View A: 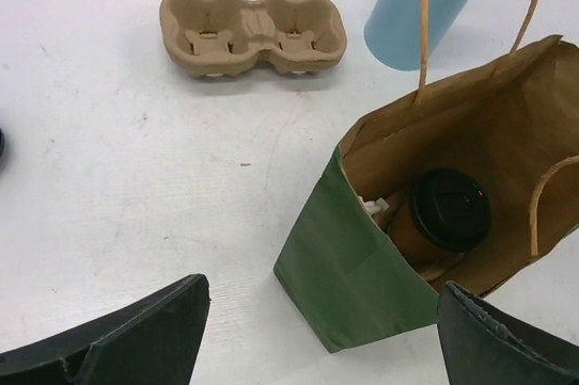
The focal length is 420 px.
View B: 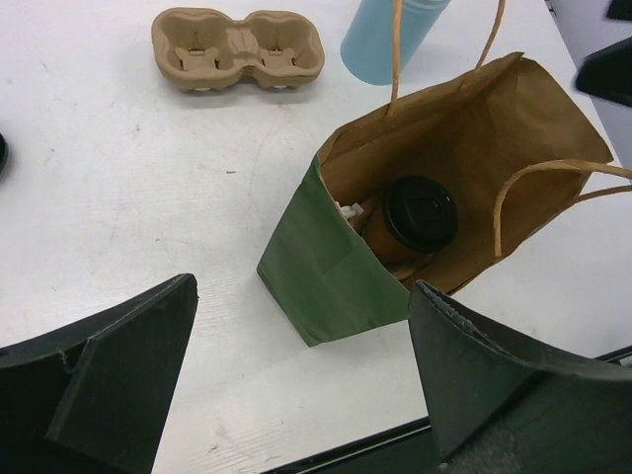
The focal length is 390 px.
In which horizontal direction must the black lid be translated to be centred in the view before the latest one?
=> left
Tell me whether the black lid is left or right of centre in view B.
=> right
